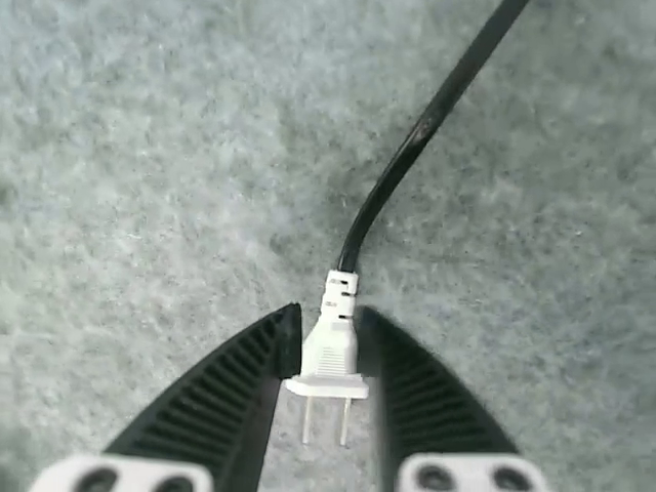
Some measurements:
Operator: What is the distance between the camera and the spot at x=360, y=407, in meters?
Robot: ~0.152 meters
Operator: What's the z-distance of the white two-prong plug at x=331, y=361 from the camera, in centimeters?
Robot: ~12.7 centimeters
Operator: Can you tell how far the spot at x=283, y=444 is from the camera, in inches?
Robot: ~6.3 inches
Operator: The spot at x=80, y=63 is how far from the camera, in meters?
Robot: ~0.158 meters
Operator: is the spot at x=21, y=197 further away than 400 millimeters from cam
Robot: No
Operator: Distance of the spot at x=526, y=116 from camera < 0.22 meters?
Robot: Yes
